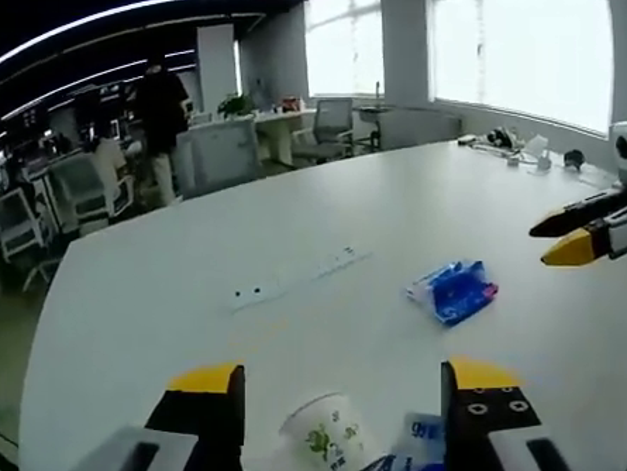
How far into the scene is the point at <103, 279>, counting from the camera?
Answer: 557mm
I'd like the distance from the camera to the point at <433, 289>.
Answer: 394mm
Range to the point at <553, 82>?
Answer: 1444mm
